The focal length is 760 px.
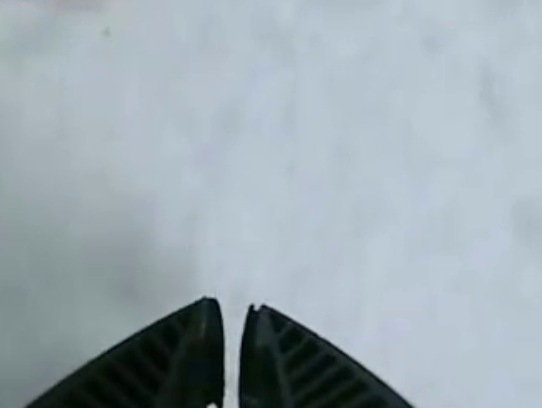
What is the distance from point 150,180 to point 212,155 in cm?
1.2

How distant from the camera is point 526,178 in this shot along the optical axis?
0.157m

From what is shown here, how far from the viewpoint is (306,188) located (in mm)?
136

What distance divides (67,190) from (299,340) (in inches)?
1.69

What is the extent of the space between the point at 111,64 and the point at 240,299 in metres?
0.045

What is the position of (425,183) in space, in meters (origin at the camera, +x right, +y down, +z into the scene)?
(0.029, -0.004, 0.147)

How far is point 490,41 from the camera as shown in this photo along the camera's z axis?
15.4 centimetres

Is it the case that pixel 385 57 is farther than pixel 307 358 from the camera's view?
Yes

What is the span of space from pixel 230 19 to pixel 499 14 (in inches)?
2.30

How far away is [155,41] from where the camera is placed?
12.5 cm

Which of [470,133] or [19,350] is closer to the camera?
[19,350]

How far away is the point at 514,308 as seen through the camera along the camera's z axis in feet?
0.510

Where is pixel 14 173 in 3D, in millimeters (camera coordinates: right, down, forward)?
(-40, -5, 116)

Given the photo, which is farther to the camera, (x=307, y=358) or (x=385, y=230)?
(x=385, y=230)

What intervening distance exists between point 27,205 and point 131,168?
0.057 ft

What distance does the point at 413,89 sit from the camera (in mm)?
146

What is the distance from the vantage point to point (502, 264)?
154 millimetres

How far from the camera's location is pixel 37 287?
117mm

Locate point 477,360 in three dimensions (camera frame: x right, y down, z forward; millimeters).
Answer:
(40, 30, 151)

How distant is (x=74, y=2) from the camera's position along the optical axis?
0.393 ft

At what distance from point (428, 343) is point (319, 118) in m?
0.048
